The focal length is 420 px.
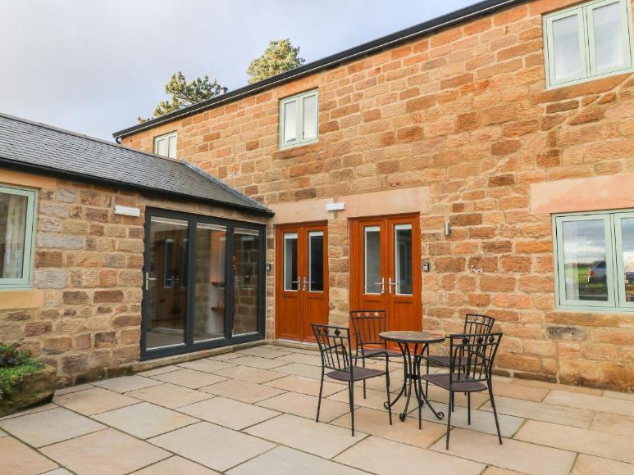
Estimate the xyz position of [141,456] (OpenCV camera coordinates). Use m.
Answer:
(-1.18, 1.46, 2.73)

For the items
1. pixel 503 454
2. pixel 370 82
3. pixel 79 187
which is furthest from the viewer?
pixel 370 82

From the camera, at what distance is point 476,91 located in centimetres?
563

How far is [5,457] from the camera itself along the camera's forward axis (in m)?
2.63

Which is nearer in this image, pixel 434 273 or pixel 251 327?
pixel 434 273

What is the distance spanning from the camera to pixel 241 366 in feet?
18.2

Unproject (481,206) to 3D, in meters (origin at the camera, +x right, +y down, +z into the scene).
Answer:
(2.10, -0.40, 5.48)

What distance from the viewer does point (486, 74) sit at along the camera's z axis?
18.3 ft

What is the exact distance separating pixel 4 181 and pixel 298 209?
4.22 metres

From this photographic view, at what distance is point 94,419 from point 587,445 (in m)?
3.84

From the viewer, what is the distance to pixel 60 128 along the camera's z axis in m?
6.15

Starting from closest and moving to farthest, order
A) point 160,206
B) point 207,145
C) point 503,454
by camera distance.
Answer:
1. point 503,454
2. point 160,206
3. point 207,145

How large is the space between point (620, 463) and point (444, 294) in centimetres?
296

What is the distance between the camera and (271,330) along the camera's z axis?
7.33 meters

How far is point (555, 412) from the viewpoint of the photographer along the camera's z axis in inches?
154

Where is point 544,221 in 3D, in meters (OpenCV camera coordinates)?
(2.67, -0.19, 5.07)

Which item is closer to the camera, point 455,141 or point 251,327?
point 455,141

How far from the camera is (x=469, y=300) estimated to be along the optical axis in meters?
5.52

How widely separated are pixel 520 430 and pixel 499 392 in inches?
45.9

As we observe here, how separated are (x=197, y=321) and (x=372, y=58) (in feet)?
16.0

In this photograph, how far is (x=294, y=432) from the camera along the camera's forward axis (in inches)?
129

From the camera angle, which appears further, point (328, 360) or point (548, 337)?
point (328, 360)

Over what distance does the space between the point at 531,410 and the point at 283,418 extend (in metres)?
2.28
